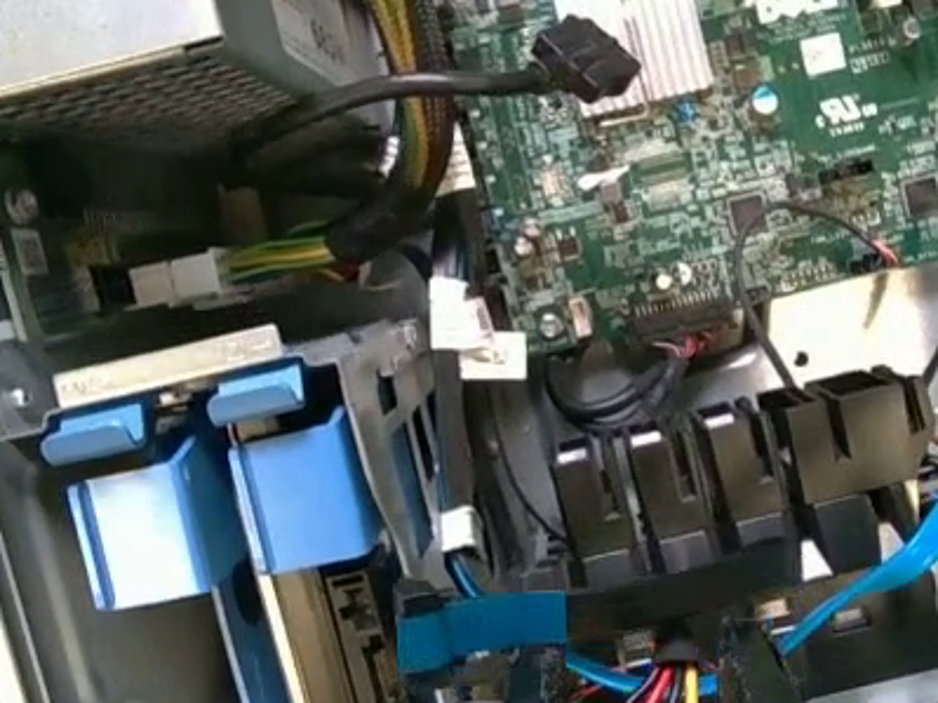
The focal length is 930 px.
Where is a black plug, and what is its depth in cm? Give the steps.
Position in the image: (584, 62)
Opposite edges: (547, 28), (615, 96)
Apparent size = sqrt((615 - 547)^2 + (96 - 28)^2) = 96 px
Actual size ≈ 2.5 cm
Distance = focal length * actual size / apparent size = 930 * 2.5 / 96 = 24.2 cm
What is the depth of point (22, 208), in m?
0.192
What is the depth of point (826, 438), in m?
0.241
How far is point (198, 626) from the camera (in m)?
0.238
